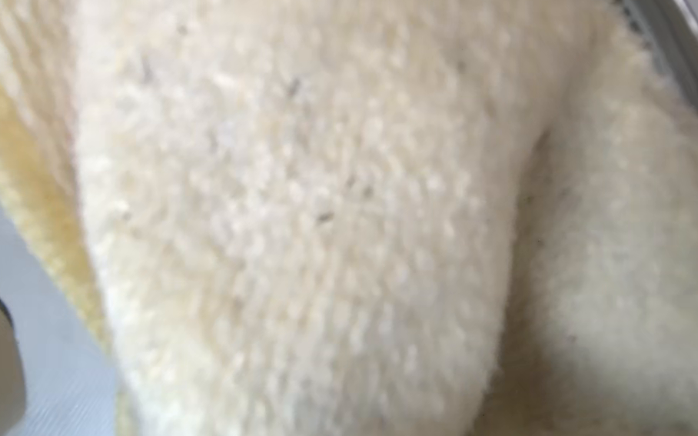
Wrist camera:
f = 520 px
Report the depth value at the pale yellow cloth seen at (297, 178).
62 mm.

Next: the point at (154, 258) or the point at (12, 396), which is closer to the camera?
The point at (154, 258).

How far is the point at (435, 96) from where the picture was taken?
60 mm.

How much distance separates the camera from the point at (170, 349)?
67 mm.

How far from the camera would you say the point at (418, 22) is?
59 mm.

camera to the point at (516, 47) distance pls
61 mm.

